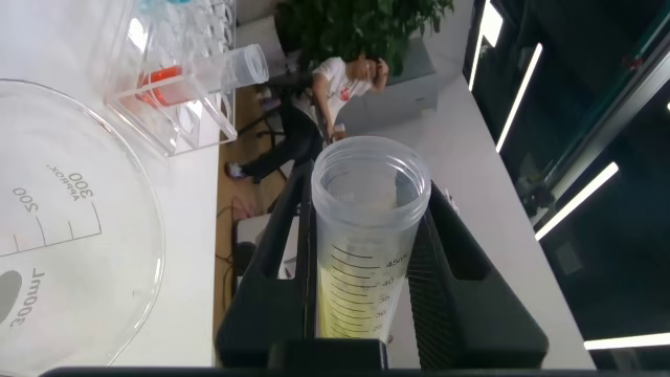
**Question:** How far back from the lens is the surface at (103,291)?
**Answer:** 0.23 meters

**Question:** From the viewpoint of this shot, is the surface at (497,57) under 2.2 meters away?
**Answer:** No

**Question:** I'd like to know which is nearer the camera: the surface at (665,242) or the surface at (518,100).
**Answer:** The surface at (665,242)

